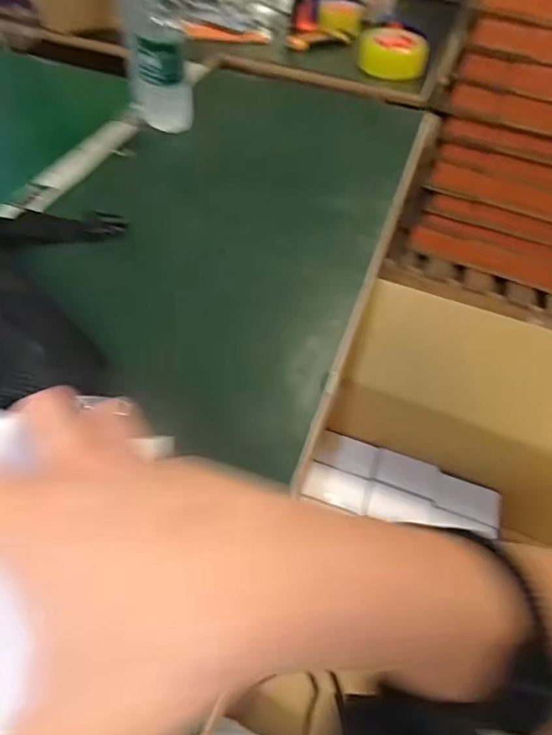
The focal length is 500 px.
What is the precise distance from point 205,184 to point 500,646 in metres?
0.622

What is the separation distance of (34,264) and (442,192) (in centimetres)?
126.4

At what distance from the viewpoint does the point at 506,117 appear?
1279 mm

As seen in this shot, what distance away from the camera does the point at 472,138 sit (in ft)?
4.416

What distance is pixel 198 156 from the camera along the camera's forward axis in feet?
2.256

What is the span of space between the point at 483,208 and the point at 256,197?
1102 millimetres

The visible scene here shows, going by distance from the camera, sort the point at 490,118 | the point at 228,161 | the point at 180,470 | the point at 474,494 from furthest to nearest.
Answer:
the point at 490,118, the point at 474,494, the point at 228,161, the point at 180,470

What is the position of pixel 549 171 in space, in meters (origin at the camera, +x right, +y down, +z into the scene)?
(0.752, -0.539, 1.361)

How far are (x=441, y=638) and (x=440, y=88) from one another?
1441mm

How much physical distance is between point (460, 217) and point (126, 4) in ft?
3.900

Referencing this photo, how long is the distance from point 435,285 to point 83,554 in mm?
1501

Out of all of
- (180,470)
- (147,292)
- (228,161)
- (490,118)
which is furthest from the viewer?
(490,118)

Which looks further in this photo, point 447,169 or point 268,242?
point 447,169

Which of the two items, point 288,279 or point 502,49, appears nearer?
point 288,279

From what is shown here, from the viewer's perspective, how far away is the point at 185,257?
630 millimetres

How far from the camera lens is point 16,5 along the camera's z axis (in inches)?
39.01

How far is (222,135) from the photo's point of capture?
71.2 cm

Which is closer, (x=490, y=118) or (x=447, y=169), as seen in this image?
(x=490, y=118)

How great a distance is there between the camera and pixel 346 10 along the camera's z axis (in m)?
1.008

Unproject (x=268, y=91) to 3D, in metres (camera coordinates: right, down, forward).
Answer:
(-0.012, -0.444, 0.797)

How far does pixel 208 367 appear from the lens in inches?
25.07

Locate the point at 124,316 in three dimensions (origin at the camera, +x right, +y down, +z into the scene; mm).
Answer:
(-184, -62, 603)

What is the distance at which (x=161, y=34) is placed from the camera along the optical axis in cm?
61.8
